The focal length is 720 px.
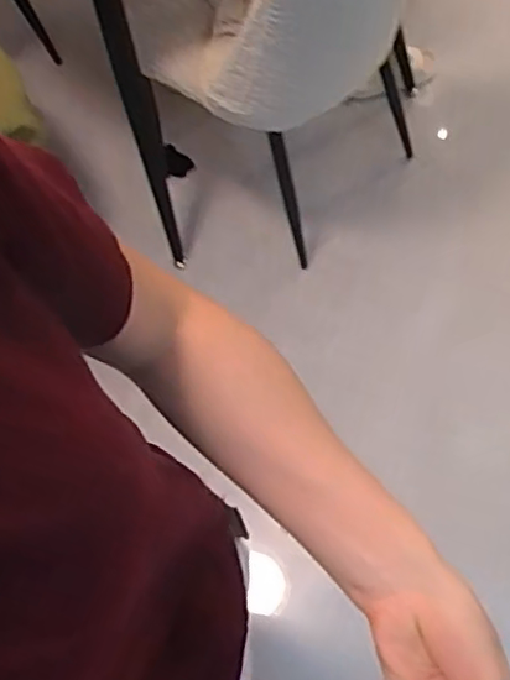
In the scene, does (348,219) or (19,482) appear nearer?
(19,482)

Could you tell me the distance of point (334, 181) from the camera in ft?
6.338

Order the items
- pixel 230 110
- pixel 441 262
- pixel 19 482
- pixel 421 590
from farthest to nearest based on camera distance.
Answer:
pixel 441 262
pixel 230 110
pixel 421 590
pixel 19 482

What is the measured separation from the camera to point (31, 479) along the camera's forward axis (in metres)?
0.278

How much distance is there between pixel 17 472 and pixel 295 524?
18.7 cm

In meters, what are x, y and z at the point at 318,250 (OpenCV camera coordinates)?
(0.158, -0.220, 1.770)

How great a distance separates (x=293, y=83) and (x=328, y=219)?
62.3cm

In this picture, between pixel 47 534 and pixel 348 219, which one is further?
pixel 348 219

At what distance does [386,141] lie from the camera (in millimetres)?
1920

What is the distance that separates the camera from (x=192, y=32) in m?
1.474

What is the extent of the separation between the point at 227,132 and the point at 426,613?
176.3 centimetres

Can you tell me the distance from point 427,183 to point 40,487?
168.3 centimetres

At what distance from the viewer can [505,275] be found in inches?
67.62

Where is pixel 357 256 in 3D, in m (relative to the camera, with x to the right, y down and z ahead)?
(0.254, -0.207, 1.775)

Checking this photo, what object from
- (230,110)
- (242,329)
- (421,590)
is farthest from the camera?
(230,110)

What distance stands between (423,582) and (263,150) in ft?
5.616

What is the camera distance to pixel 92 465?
0.302 meters

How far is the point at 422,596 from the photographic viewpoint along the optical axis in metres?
0.381

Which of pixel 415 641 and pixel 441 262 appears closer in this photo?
pixel 415 641

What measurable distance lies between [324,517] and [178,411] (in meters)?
0.107

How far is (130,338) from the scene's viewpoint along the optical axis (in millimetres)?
423

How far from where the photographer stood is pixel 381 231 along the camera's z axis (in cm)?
179.8

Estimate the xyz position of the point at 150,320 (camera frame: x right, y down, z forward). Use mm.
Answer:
(-57, -11, 417)
